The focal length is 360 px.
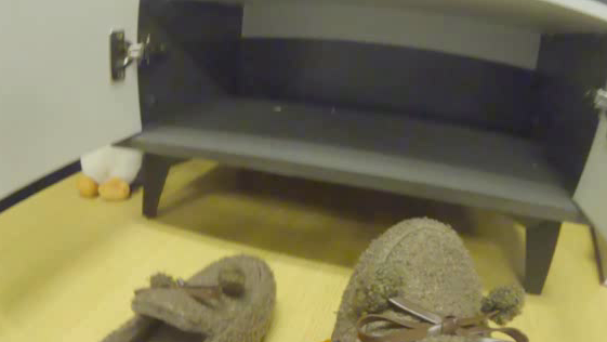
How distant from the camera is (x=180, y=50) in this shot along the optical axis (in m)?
0.415

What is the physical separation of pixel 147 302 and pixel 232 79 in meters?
0.478

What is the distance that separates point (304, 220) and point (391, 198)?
0.141m

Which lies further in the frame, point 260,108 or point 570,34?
point 260,108

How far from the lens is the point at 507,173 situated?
29.3 cm

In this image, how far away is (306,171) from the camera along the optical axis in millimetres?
300

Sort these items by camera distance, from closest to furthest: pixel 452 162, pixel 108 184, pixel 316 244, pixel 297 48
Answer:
pixel 452 162
pixel 316 244
pixel 108 184
pixel 297 48

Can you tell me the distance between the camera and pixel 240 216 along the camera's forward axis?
1.434 ft

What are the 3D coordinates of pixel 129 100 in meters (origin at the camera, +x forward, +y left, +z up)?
(0.343, 0.194, 0.093)

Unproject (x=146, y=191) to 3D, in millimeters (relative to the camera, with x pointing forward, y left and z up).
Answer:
(417, 205, -25)

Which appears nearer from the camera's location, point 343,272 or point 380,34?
point 343,272

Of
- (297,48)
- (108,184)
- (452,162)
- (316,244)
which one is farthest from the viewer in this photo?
(297,48)

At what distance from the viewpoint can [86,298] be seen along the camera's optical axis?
27.9cm

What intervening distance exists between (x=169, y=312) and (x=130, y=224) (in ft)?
0.950

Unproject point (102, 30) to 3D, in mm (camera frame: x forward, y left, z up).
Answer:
(277, 206, 165)

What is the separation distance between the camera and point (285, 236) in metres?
0.397

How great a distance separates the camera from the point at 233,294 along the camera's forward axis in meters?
0.217

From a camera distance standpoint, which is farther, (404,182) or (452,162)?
(452,162)

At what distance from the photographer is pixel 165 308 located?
0.566 feet

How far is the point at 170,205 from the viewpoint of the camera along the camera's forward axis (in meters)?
0.465

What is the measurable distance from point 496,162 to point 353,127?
0.173 m

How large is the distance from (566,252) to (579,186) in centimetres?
20.2

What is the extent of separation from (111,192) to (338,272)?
0.368 meters
